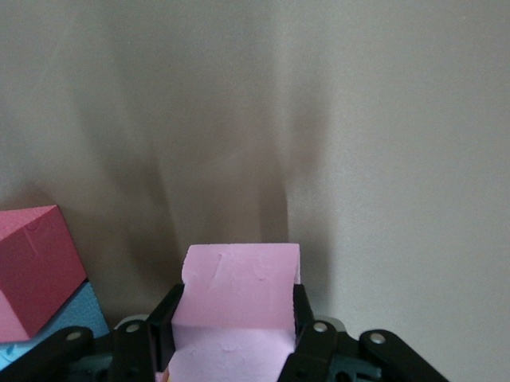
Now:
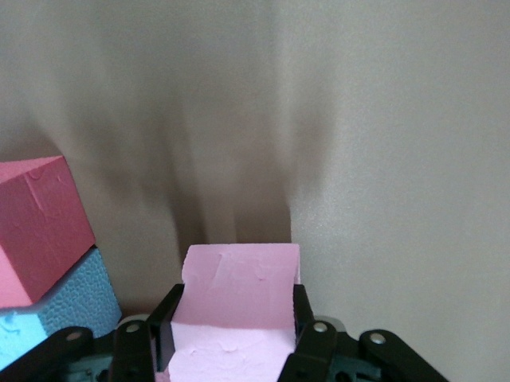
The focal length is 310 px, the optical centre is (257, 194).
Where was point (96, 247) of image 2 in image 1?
[88, 280]
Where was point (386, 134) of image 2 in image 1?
[335, 183]
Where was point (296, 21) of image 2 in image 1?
[249, 94]
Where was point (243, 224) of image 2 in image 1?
hidden
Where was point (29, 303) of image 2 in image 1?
[27, 338]
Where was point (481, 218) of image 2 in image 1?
[426, 252]
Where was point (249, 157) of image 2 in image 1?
[216, 204]
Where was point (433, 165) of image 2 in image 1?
[378, 208]
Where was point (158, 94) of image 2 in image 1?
[137, 154]
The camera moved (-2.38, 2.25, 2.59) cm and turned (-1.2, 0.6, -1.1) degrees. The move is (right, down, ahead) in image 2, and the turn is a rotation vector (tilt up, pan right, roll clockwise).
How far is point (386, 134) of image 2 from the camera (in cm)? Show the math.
Match in image 1: (335, 183)
Lens distortion: small
Without the rotation = (335, 183) rotated by (1.2, -0.6, 1.1) degrees = (332, 178)
Disparity in x = 332 - 386 = -54 px
Pixels from centre = 332 - 257 = 75 px
Depth = (focal length * move right - pixels from centre * move ahead) / disparity = (310 * (-2.38) - 75 * 2.59) / (-54) = (-737.8 - 194.25) / (-54) = -932.05 / (-54) = 17.3 cm
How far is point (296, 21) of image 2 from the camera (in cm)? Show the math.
Match in image 1: (249, 94)
Lens distortion: small
Without the rotation = (249, 94) rotated by (1.2, -0.6, 1.1) degrees = (248, 87)
Disparity in y = 87 - 21 = 66 px
Pixels from centre = 87 - 194 = -107 px
Depth = (focal length * move down - pixels from centre * move ahead) / disparity = (310 * 2.25 - (-107) * 2.59) / 66 = (697.5 - (-277.13)) / 66 = 974.63 / 66 = 14.8 cm
